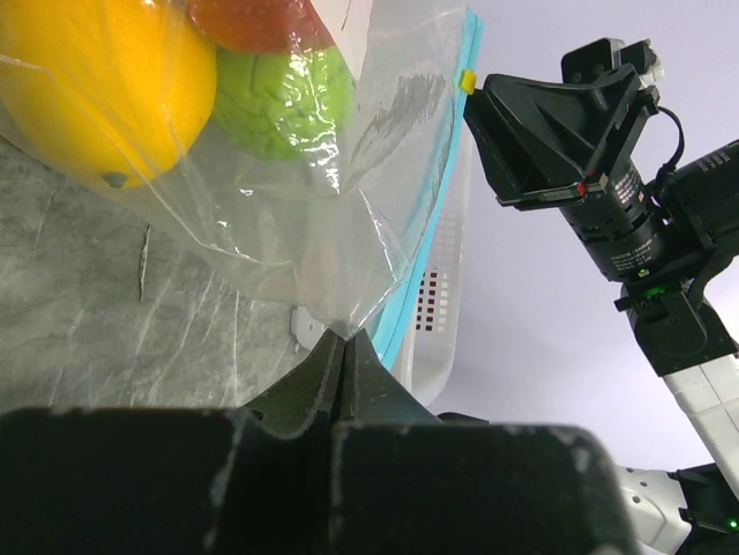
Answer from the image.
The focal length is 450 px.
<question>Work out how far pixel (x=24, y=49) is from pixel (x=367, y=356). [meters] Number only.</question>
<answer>0.116</answer>
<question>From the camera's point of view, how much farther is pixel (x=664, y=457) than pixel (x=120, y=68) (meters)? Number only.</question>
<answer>0.588</answer>
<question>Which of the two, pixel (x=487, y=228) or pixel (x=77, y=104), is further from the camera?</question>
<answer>pixel (x=487, y=228)</answer>
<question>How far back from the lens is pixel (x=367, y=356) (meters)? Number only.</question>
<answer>0.112</answer>
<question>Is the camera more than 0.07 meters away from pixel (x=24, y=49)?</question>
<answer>Yes.</answer>
